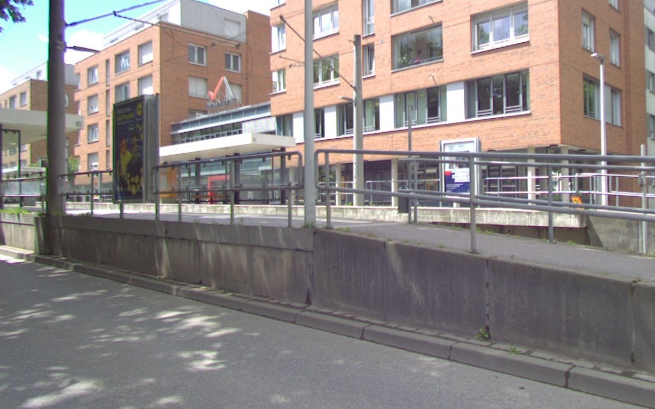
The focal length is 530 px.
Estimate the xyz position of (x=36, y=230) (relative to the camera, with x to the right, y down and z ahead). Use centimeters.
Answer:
(-661, 58, 1298)

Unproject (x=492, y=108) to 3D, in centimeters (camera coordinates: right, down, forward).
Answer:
(721, -406, 2253)

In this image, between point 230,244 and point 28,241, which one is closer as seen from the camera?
point 230,244

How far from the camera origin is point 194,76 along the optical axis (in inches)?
1823

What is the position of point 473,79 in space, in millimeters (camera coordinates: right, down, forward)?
(6434, -5358, 22872)

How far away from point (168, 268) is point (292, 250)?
3043 mm

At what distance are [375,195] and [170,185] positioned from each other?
445 cm

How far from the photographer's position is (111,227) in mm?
10340

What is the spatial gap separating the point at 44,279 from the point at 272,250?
570 centimetres

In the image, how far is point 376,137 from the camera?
2715 cm

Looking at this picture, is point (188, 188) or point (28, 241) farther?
point (28, 241)

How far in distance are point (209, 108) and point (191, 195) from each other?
3358cm

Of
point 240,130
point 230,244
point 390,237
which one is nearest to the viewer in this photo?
point 390,237

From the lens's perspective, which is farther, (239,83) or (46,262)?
(239,83)

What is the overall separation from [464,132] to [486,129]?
3.73 feet

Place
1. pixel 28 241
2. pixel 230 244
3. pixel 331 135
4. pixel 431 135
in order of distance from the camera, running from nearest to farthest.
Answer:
pixel 230 244 → pixel 28 241 → pixel 431 135 → pixel 331 135

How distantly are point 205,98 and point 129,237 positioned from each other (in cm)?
3919

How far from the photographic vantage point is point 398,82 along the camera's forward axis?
2592 centimetres

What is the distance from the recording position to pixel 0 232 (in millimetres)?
11274

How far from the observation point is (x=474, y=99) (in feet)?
76.7

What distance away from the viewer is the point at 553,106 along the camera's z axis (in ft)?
66.3

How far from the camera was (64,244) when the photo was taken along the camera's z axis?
12140 mm

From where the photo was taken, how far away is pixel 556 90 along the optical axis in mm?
20116
